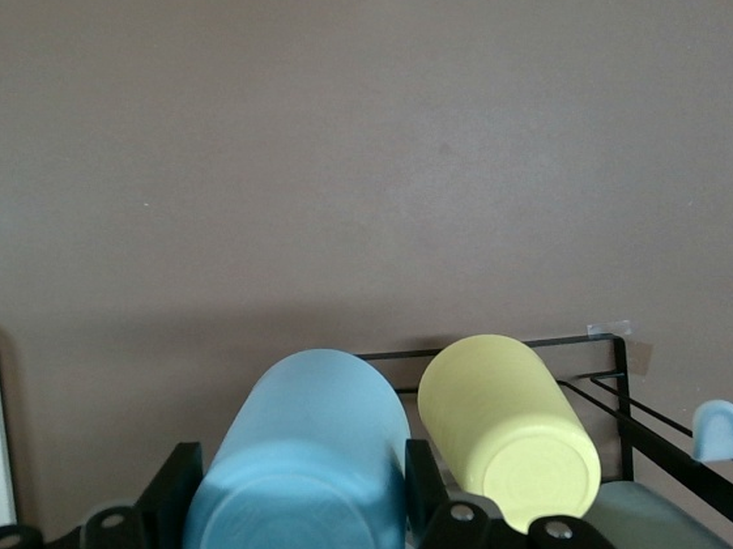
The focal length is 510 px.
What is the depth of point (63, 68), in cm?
36.7
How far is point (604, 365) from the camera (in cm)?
36.5
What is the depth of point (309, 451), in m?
0.134
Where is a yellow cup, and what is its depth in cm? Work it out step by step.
Pixel: (512, 442)
Endpoints: (451, 470), (565, 400)
Size in pixels = sqrt((565 - 451)**2 + (470 - 400)**2) = 134 px
True size ~ 6.0 cm
Distance from the camera = focal length * true size / size in pixels = 510 * 6.0 / 134 = 22.8 cm
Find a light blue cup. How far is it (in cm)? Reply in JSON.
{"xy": [298, 499], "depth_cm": 12.9}
